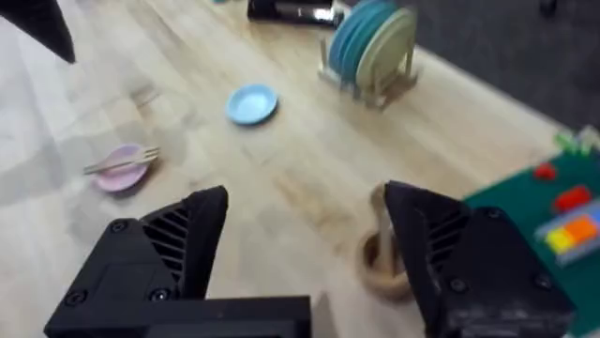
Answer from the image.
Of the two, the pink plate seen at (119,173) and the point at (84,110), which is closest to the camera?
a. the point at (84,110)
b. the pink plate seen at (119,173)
b. the pink plate seen at (119,173)
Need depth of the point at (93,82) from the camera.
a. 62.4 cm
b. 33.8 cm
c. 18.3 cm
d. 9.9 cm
a. 62.4 cm
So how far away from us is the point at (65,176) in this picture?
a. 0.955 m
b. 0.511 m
b. 0.511 m
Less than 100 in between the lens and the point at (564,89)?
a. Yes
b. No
a. Yes
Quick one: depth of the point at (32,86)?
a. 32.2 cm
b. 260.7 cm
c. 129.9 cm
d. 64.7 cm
d. 64.7 cm
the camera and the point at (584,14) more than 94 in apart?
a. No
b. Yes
a. No
